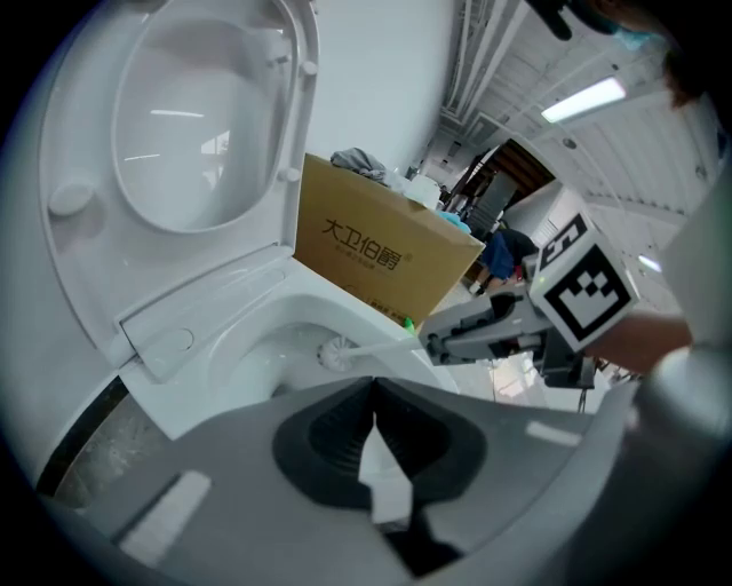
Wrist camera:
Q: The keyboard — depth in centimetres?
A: no keyboard visible
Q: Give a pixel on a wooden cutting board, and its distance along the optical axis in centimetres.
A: not in this picture
Q: Locate a toilet brush and estimate the distance from the camera (centimetres).
A: x=334, y=353, 38.3 centimetres
Q: Locate the toilet bowl and estimate the distance from the camera (centimetres).
A: x=264, y=345, 33.2 centimetres
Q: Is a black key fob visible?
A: no
Q: The surface at x=301, y=353 — depth in centimetres?
A: 39.7
